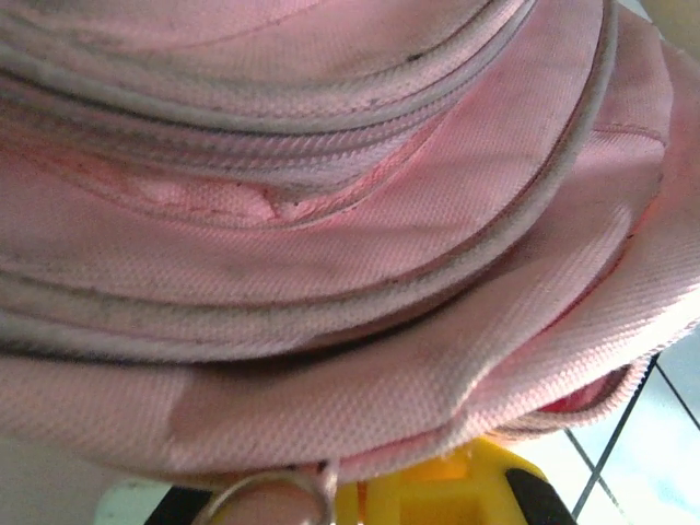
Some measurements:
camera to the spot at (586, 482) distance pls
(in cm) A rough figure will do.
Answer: The spot at (586, 482) sits about 21 centimeters away.
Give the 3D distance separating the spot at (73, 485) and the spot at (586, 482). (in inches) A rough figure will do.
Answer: The distance is about 9 inches.
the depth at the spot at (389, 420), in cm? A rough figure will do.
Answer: 6 centimeters or so.
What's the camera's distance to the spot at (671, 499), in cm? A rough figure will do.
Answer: Around 24 centimeters.
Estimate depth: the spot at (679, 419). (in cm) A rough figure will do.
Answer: I'd estimate 26 centimeters.
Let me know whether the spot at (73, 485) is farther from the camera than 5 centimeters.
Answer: Yes.
